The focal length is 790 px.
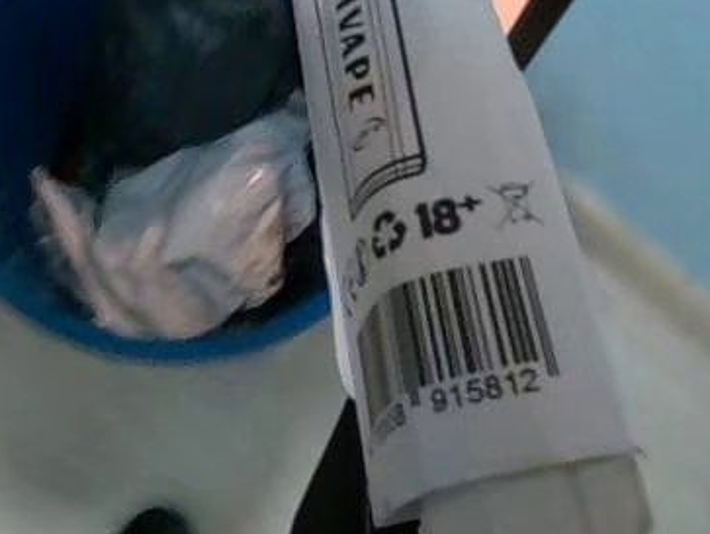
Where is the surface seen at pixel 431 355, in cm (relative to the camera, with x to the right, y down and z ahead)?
(0.6, 0.7, 6.6)

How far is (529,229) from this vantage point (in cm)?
6.9

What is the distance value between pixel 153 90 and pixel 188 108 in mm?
26

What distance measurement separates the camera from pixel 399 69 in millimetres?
80

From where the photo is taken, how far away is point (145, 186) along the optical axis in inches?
22.52

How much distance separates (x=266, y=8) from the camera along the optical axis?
1.710ft

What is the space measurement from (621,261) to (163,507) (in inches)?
18.22

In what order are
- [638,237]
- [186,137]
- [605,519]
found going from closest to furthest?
1. [605,519]
2. [186,137]
3. [638,237]

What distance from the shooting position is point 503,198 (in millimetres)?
71

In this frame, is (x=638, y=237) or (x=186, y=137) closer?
(x=186, y=137)

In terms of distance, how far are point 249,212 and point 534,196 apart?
1.673ft

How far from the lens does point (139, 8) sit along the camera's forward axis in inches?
20.32

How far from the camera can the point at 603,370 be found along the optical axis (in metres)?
0.07

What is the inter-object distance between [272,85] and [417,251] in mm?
516

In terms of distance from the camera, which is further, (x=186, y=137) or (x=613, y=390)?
(x=186, y=137)

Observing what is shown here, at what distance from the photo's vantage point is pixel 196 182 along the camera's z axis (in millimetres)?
566

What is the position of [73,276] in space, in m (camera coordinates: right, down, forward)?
(-0.202, 0.007, 0.568)

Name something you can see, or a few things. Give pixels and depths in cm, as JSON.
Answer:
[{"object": "white vape package", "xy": [444, 198], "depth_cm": 7.0}]
